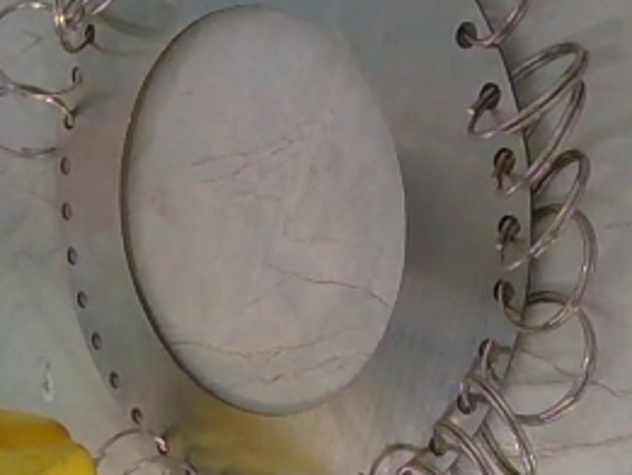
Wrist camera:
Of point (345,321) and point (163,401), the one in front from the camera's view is point (345,321).
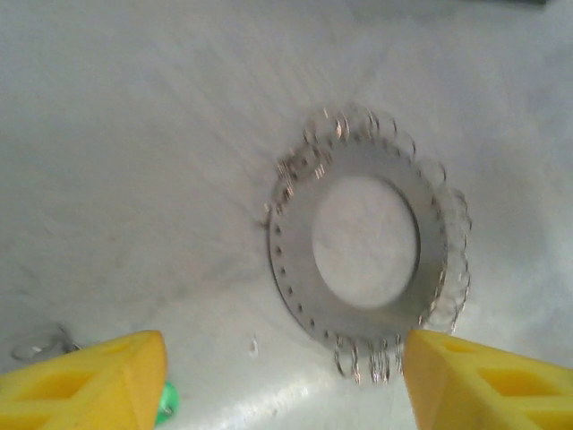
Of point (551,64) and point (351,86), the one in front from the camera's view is point (351,86).
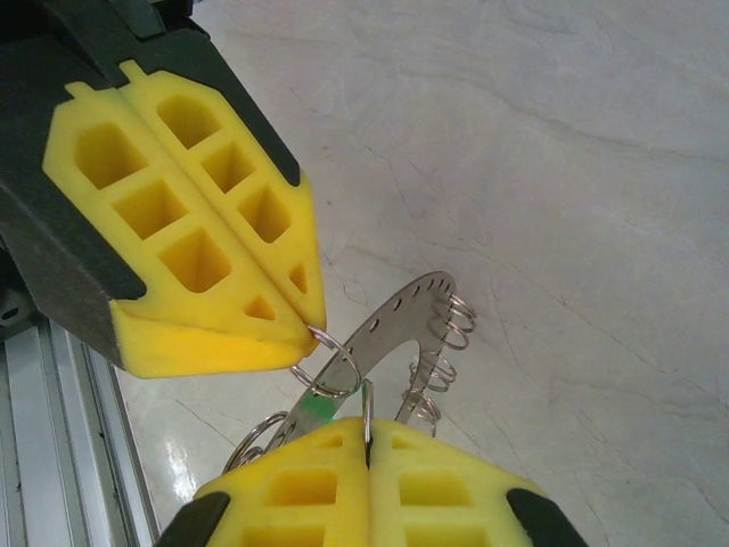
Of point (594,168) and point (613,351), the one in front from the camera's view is point (613,351).
